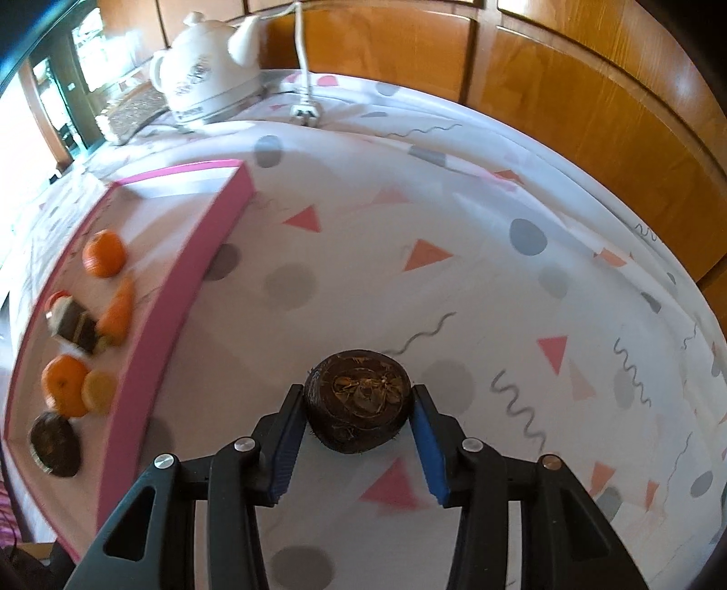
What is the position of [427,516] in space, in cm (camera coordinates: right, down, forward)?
(3.4, 9.6, 10.6)

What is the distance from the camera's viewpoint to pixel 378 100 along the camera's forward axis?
0.263m

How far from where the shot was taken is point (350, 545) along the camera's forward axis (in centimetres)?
9.9

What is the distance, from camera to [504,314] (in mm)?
154

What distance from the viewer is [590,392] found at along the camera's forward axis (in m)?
0.130

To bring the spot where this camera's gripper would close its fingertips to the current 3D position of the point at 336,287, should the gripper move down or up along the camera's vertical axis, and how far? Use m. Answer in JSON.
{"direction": "up", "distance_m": 0.053}

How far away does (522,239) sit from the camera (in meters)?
0.171

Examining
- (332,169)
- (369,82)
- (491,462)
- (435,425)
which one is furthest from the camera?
(369,82)

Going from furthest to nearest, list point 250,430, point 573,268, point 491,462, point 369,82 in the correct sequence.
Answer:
point 369,82
point 573,268
point 250,430
point 491,462

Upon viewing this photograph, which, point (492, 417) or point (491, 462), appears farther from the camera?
point (492, 417)

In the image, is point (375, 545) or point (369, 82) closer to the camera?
point (375, 545)

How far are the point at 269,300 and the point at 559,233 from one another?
0.205 m

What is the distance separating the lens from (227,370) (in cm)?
13.6

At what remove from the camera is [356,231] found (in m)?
0.178

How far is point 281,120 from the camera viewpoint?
0.260 m

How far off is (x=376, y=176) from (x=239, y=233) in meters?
0.109

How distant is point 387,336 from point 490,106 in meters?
0.288

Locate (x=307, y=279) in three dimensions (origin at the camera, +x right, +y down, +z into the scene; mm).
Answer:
(-29, -21, 162)

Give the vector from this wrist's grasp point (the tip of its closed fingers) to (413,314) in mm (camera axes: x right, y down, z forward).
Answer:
(30, -38, 24)

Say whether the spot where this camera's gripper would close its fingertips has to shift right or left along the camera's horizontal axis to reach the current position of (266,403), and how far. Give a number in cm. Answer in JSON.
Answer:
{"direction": "left", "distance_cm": 4.6}

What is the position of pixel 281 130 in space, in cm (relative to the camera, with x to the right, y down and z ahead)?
(-6.5, -16.0, 19.6)

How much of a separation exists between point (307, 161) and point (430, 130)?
0.430 feet

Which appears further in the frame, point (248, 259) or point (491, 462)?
point (248, 259)

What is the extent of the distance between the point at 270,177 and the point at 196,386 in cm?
16.9

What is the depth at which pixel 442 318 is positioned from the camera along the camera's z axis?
0.152 m

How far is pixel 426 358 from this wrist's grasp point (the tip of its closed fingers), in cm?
4.0

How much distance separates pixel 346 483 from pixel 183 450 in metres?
0.087
